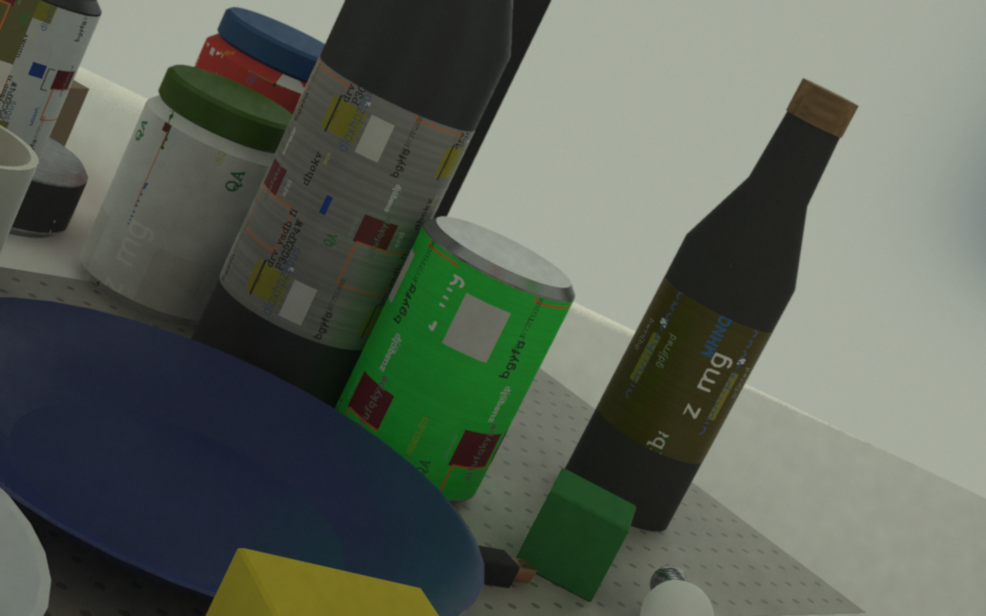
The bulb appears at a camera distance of 73 centimeters.
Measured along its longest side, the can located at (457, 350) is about 11 centimeters.
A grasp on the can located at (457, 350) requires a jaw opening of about 7 centimeters.
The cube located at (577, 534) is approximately 4 centimeters in width.
